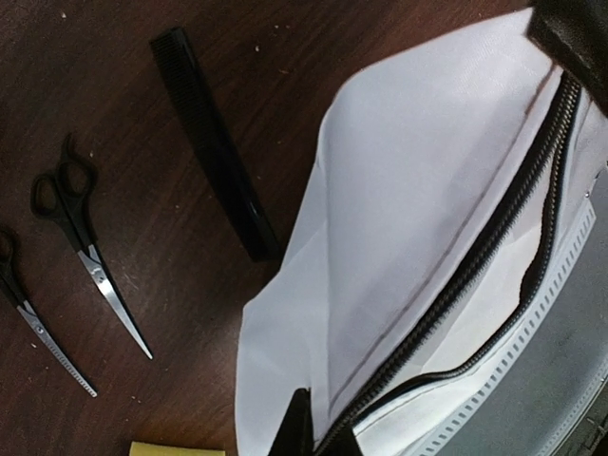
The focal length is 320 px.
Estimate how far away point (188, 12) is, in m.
0.169
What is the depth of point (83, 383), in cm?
19.2
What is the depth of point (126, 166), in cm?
18.0
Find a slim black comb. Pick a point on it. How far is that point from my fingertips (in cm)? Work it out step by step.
Where the fingertips would meet: at (316, 403), depth ≈ 9.3 cm
Slim black comb: at (186, 85), depth ≈ 17.9 cm
Ahead = object depth - fingertip depth = 17.9 - 9.3 = 8.6 cm
Right of the fingertips ≈ -8.2 cm
Down from the fingertips ≈ -15.1 cm
Straight-line distance = sqrt(ahead^2 + right^2 + down^2) = sqrt(8.6^2 + (-8.2)^2 + (-15.1)^2) = 19.2 cm
